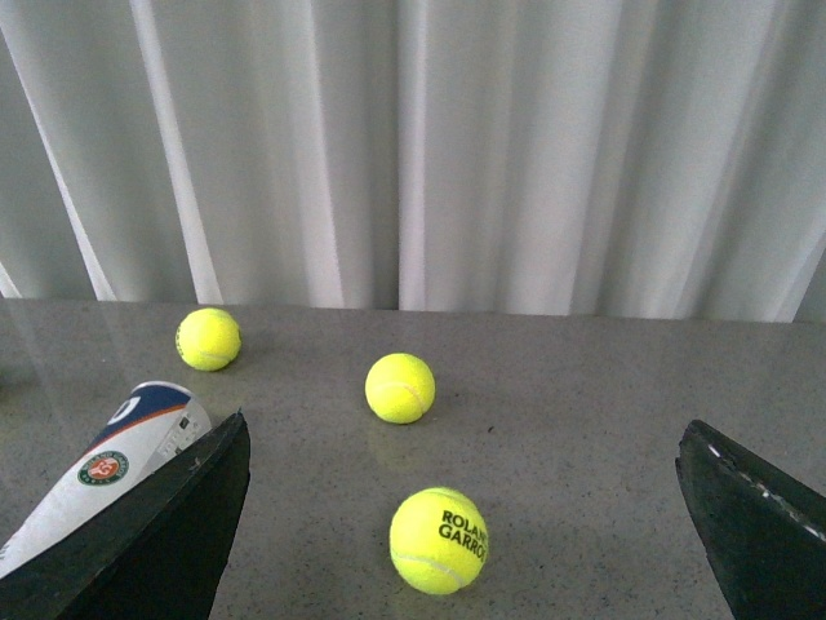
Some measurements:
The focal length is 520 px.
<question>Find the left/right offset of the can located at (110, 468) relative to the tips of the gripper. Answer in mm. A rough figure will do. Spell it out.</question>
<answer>Left two hundred twenty-four millimetres.</answer>
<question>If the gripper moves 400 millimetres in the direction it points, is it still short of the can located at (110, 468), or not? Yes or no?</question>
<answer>No.</answer>
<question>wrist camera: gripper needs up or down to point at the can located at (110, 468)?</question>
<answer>Down.</answer>
